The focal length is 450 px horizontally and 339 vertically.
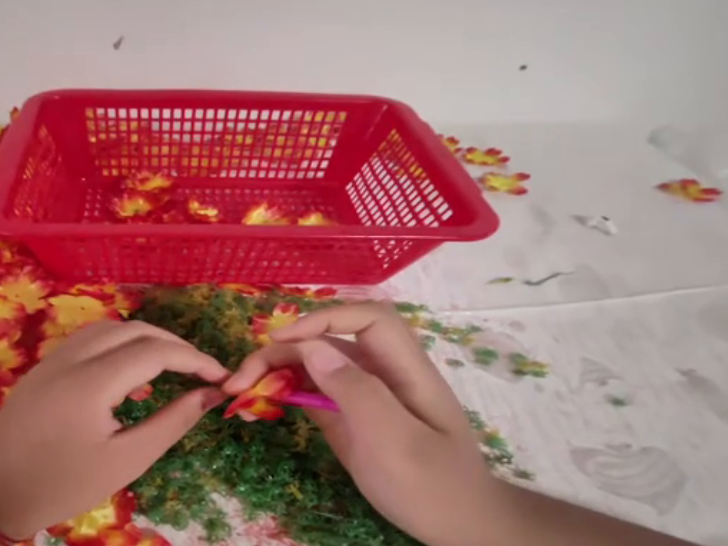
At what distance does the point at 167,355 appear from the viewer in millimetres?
190

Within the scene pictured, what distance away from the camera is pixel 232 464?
9.59 inches

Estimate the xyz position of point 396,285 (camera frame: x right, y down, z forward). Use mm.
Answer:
(26, 15, 450)

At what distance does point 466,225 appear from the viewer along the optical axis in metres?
0.376

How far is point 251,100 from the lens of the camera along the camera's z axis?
1.522ft

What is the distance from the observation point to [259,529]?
0.742 ft

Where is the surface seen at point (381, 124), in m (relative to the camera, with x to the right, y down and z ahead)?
(0.005, -0.174, 0.507)

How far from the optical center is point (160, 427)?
181mm

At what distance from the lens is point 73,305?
0.260m

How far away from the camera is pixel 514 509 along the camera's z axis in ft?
0.688

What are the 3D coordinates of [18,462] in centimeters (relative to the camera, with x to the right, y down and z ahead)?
(-13.4, 10.0, 13.6)

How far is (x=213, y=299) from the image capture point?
33.6 centimetres
